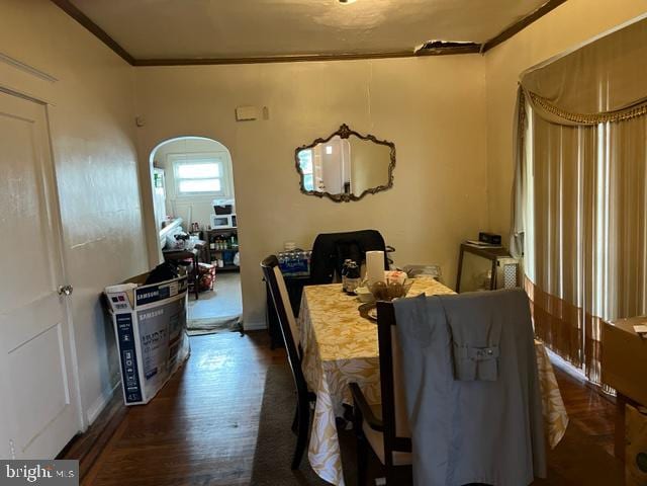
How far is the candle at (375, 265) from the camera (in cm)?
235.2
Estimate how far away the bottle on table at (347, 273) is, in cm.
265.8
